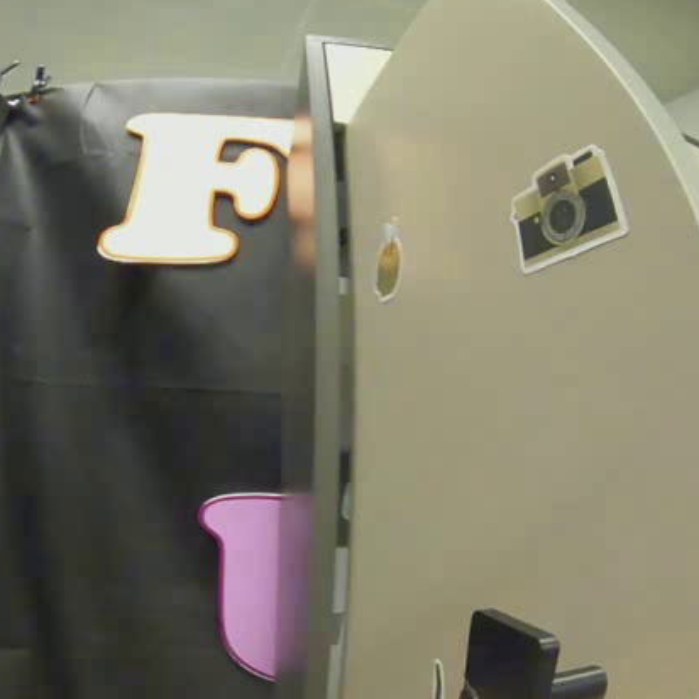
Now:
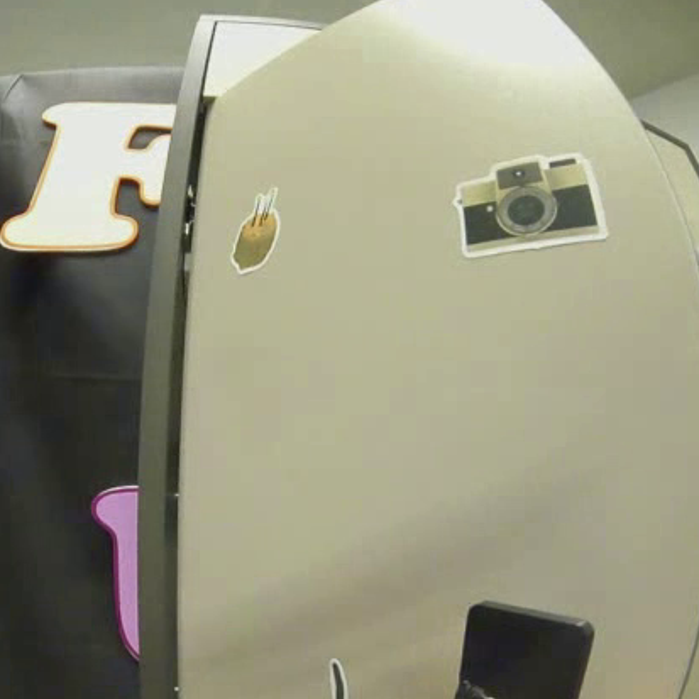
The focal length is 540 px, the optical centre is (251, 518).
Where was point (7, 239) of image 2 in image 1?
[107, 250]
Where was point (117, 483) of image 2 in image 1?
[227, 491]
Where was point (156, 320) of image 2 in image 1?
[323, 341]
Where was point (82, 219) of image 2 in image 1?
[180, 231]
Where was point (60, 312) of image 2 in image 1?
[162, 323]
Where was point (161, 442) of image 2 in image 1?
[333, 454]
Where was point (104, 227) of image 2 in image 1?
[204, 240]
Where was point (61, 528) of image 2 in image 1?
[165, 535]
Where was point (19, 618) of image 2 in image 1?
[123, 623]
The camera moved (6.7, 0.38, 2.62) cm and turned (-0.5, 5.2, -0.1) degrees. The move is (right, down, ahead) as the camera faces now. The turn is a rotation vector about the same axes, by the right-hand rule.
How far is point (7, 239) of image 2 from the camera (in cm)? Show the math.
Match in image 1: (107, 250)
Lens distortion: too large to triangulate
Depth by eye ≈ 53.4 cm
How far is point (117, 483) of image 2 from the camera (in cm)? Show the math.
Match in image 1: (227, 491)
Lens distortion: small
Corrected for the turn = (227, 491) rotated by (0.5, -5.2, 0.1) degrees = (178, 486)
Parallax in x = 178 - 117 = 61 px
Pixels from centre = 178 - 251 = -73 px
Depth = (focal length × move right - pixels from centre × move ahead) / parallax = (540 × 6.7 - (-73) × 2.62) / 61 = (3618 - (-191.26)) / 61 = 3809.26 / 61 = 62.4 cm
